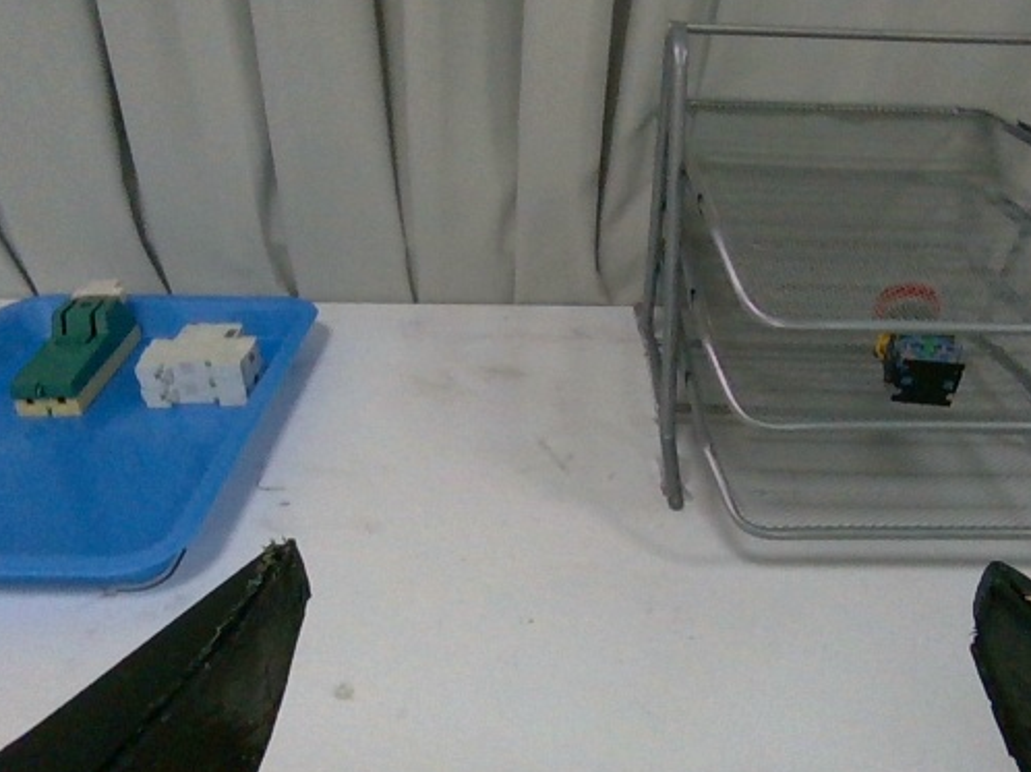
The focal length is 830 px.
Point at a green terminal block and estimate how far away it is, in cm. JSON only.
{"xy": [94, 328], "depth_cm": 61.7}
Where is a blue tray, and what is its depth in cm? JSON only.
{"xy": [127, 470], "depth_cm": 53.4}
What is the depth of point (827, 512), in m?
0.51
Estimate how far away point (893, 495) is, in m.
0.52
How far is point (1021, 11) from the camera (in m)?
0.60
